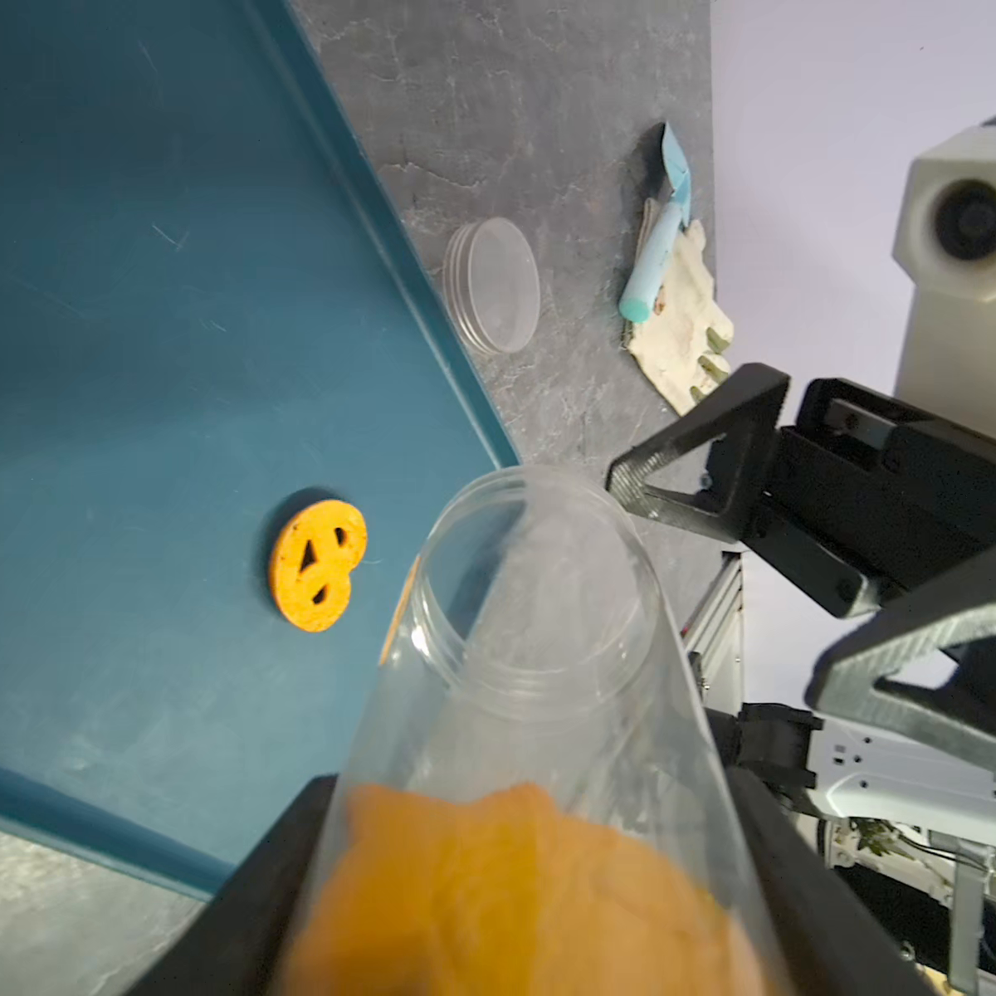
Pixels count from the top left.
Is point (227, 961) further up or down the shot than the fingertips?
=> Point (227, 961) is further down in the shot.
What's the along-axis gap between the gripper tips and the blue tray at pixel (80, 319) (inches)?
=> It's 3.7 inches.
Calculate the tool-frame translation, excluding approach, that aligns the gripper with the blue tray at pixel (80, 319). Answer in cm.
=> The gripper should go 11.9 centimeters left and 5.8 centimeters up.
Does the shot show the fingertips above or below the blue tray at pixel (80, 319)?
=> The fingertips appear below the blue tray at pixel (80, 319) in the shot.
